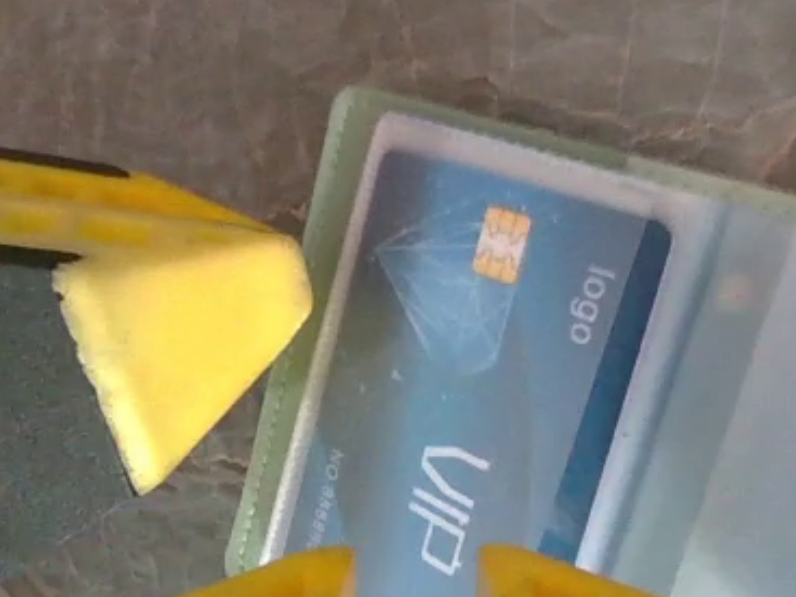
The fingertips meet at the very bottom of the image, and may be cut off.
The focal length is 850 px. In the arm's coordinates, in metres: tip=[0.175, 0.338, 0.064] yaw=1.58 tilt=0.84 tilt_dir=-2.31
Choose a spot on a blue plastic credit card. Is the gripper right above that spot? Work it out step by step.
Blue plastic credit card: pixel (500, 295)
Going straight down, the gripper lands at: (583, 526)
Error right in the picture ≈ -0.013 m
Error up in the picture ≈ 0.034 m
Picture right, in the arm's axes = (cos(yaw), sin(yaw)) = (cos(1.58), sin(1.58)) = (-0.009, 1.000)
Picture up, in the arm's axes = (-sin(yaw), cos(yaw)) = (-1.000, -0.009)
Move = error right * picture right + error up * picture up = -0.013 * (-0.009, 1.000) + 0.034 * (-1.000, -0.009) = (-0.034, -0.013) m
Goal = tip + move = (0.175, 0.338) + (-0.034, -0.013) = (0.141, 0.325) m
Length of the move = sqrt((-0.034)^2 + (-0.013)^2) = 0.036 m
Lined up (within 0.02 m)? 0.036 >= 0.02, so no
